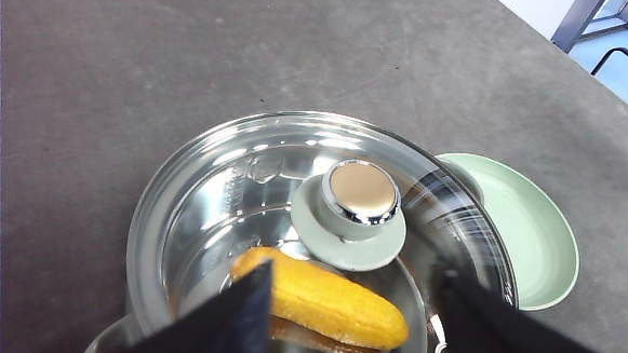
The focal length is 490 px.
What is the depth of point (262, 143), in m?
0.364
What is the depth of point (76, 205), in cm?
42.9
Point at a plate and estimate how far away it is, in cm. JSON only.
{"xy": [534, 229], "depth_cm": 56.2}
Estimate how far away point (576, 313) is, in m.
0.506
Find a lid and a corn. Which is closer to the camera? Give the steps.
Lid: pixel (217, 202), depth ≈ 34.9 cm
Corn: pixel (310, 296), depth ≈ 29.9 cm
Compare the depths: 29.9 < 34.9
Closer to the camera: corn
